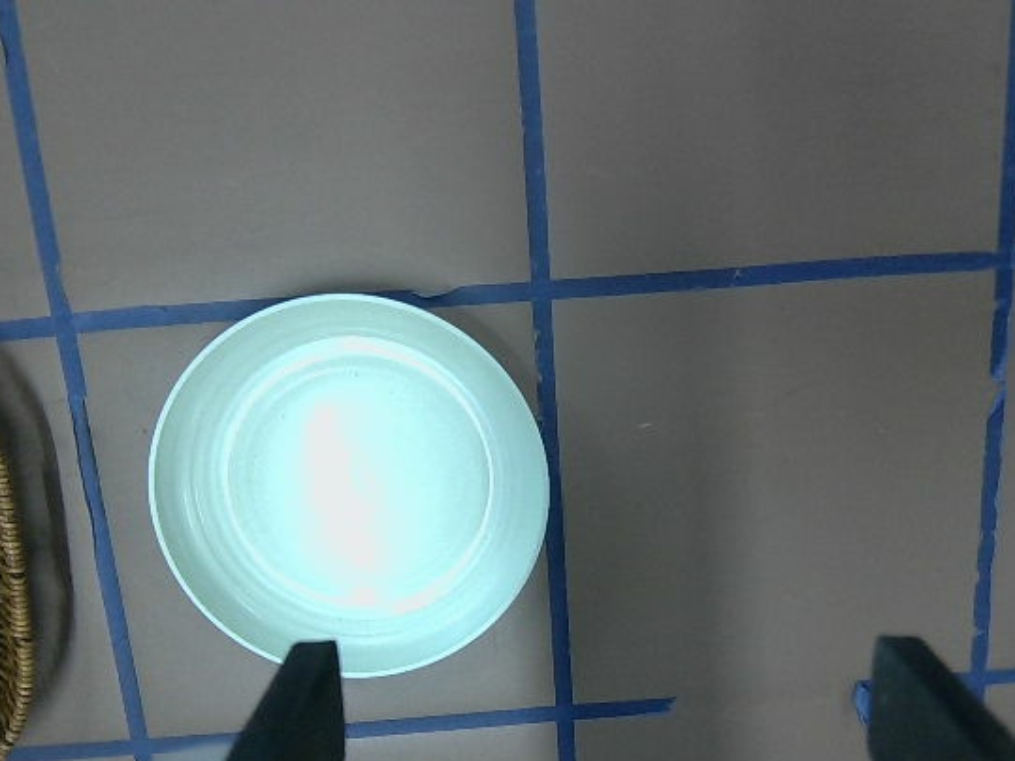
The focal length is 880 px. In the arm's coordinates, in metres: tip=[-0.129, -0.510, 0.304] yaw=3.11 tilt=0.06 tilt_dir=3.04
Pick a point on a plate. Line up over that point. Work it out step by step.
Plate: pixel (351, 488)
Spot straight below the gripper: (539, 402)
Offset right in the image: about -0.099 m
Offset up in the image: about -0.042 m
Image right, in the arm's axes = (cos(yaw), sin(yaw)) = (cos(3.11), sin(3.11)) = (-1.000, 0.032)
Image up, in the arm's axes = (-sin(yaw), cos(yaw)) = (-0.032, -1.000)
Move = offset right * image right + offset up * image up = -0.099 * (-1.000, 0.032) + (-0.042) * (-0.032, -1.000) = (0.100, 0.039) m
New position = tip + move = (-0.129, -0.510) + (0.100, 0.039) = (-0.029, -0.471) m
Distance to move = sqrt(0.100^2 + 0.039^2) = 0.107 m
Lined up before moving (within 0.02 m)? 0.107 >= 0.02, so no
